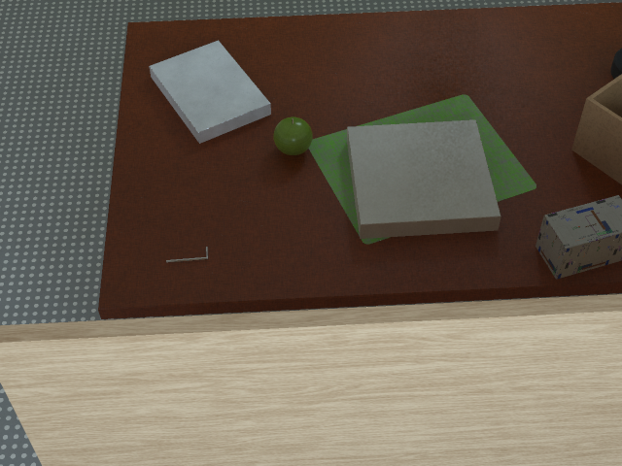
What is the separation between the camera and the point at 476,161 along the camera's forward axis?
5.222ft

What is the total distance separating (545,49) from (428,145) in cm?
38.7

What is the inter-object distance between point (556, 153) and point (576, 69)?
0.760 ft

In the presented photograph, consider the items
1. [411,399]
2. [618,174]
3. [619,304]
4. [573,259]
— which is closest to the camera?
[619,304]

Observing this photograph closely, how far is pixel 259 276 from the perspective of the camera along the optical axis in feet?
4.888

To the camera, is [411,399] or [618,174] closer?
[411,399]

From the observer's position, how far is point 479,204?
1.532 meters

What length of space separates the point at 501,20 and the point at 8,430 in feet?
4.377

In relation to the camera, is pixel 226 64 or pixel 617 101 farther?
pixel 226 64

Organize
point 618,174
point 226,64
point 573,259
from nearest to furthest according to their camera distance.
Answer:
point 573,259
point 618,174
point 226,64

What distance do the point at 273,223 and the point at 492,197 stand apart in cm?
35.5

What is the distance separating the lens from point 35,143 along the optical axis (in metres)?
2.596

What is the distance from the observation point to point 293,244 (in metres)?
1.530

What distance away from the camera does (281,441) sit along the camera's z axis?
111.1 centimetres

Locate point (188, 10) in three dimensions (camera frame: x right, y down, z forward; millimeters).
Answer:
(-380, -689, 2959)

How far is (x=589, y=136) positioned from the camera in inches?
63.27

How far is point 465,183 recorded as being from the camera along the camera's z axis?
156.1 centimetres

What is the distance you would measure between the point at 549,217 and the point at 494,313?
56.1 cm

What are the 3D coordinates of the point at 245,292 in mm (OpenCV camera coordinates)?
(-101, 92, 1470)

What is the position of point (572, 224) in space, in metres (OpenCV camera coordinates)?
(0.397, -0.013, 1.451)

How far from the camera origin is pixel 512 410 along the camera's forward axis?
108.5 centimetres

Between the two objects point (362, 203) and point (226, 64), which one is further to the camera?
point (226, 64)

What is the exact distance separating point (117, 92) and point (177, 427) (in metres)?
1.807
